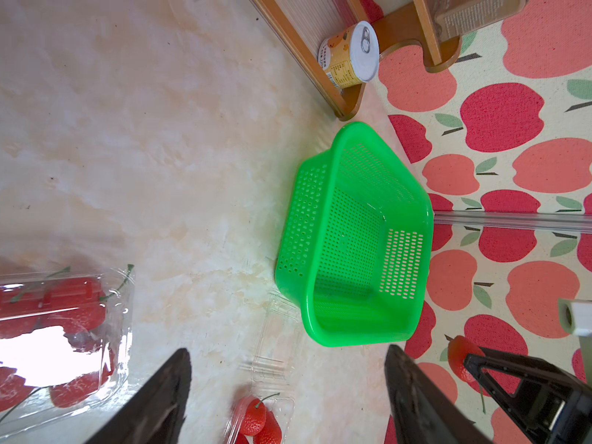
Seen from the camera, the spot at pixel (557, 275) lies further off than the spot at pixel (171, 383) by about 23.7 inches.
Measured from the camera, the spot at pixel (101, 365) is 7.3 inches away.
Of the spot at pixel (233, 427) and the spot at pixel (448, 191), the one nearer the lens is the spot at pixel (233, 427).
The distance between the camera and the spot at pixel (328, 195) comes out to 11.4 inches.
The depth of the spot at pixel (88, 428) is 8.3 inches.
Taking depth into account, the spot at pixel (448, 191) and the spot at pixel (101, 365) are 35.2 inches apart.
